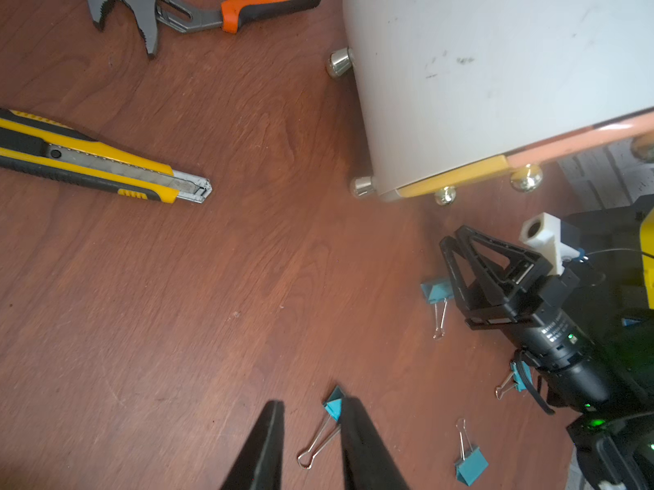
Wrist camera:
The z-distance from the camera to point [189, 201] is 23.3 cm.
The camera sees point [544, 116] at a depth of 13.0 cm.
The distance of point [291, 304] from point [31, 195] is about 21.4 cm.
